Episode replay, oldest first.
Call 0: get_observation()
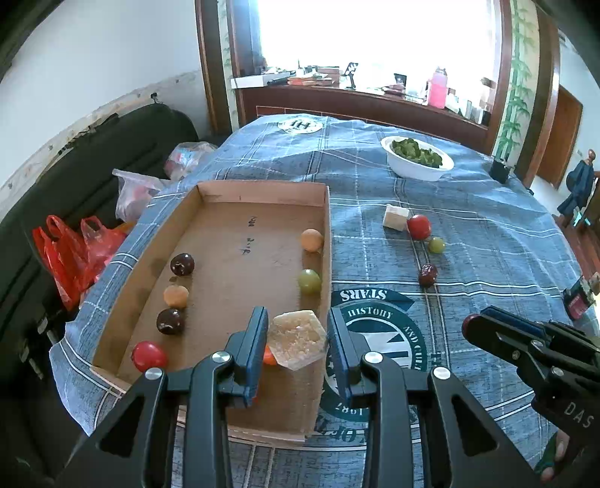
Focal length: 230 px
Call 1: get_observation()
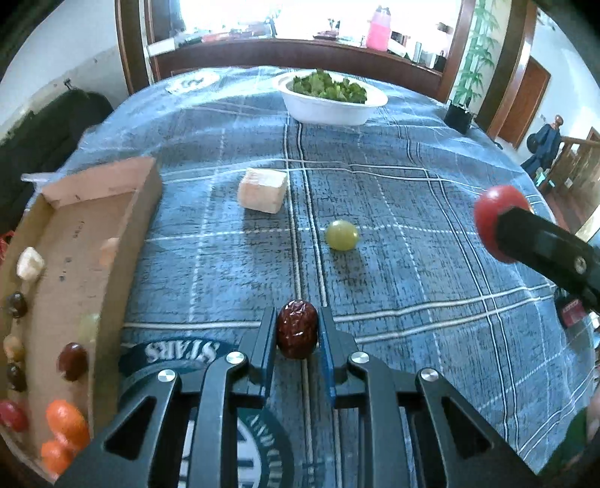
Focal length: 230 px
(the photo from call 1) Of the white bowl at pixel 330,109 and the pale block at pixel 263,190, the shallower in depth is the pale block.
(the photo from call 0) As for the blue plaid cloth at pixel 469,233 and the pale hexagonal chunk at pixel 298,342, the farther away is the blue plaid cloth.
